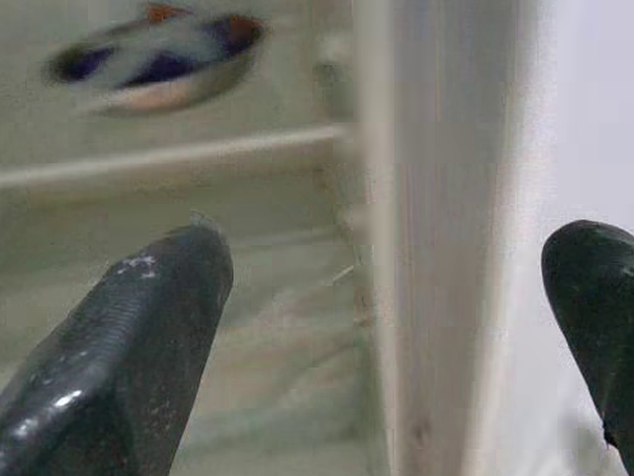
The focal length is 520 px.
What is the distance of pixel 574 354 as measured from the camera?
87mm

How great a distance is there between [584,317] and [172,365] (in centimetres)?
6.5

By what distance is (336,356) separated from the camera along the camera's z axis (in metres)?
0.467

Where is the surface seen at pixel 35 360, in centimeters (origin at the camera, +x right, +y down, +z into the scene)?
(-3.3, 1.4, 6.3)

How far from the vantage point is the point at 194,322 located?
82 mm

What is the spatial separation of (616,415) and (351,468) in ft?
1.769

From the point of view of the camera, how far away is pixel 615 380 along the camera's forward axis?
7.3cm

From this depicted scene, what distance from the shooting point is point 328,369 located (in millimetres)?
483

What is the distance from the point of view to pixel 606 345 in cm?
7.6

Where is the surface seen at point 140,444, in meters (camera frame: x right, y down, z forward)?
(-0.022, 0.026, 0.068)

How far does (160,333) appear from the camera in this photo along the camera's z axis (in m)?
0.071

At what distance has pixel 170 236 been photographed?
0.091 metres

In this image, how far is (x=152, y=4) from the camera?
46.9cm

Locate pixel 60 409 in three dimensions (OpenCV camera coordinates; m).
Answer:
(-0.027, 0.018, 0.058)
